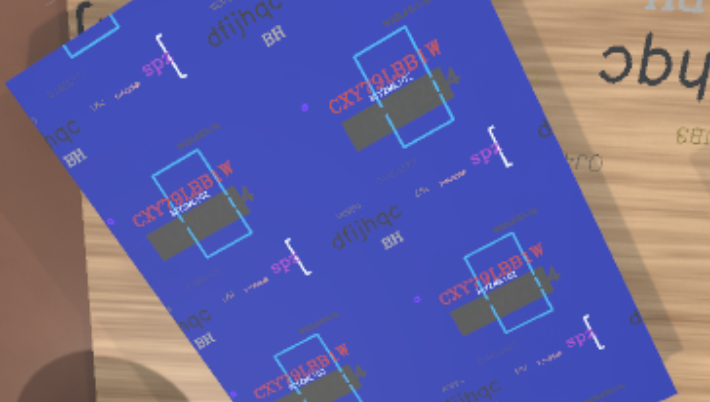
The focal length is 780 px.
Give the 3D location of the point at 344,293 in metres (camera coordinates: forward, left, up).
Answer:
(0.299, 0.004, -0.036)

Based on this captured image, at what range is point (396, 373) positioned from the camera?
309mm

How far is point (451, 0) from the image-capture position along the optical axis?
270 mm

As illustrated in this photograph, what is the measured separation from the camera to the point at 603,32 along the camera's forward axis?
0.950ft

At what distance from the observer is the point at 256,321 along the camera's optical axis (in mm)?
302

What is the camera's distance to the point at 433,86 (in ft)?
0.912

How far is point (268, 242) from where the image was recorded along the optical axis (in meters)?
0.293

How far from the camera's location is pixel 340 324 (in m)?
0.303

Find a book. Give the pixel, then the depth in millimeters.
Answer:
[354,200], 289 millimeters

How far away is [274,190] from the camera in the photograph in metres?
0.288
